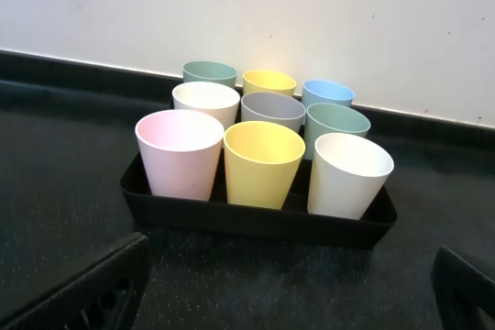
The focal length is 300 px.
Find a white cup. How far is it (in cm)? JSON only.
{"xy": [348, 175], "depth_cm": 25.3}
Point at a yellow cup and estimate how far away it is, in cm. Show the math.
Pixel: (265, 146)
Opposite edges: (257, 205), (266, 122)
Apparent span = sqrt((266 - 257)**2 + (205 - 122)**2) = 83 px
Physical span ~ 8.4 cm
Depth = focal length * physical span / apparent span = 300 * 8.4 / 83 = 30.4 cm
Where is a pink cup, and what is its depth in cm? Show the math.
Pixel: (179, 134)
Opposite edges: (172, 196), (181, 110)
Apparent span = sqrt((181 - 172)**2 + (196 - 110)**2) = 86 px
Physical span ~ 8.4 cm
Depth = focal length * physical span / apparent span = 300 * 8.4 / 86 = 29.3 cm
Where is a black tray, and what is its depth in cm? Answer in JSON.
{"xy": [291, 225], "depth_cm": 27.8}
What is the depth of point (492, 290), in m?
0.072
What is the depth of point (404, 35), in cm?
44.5
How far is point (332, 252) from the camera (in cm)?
29.2
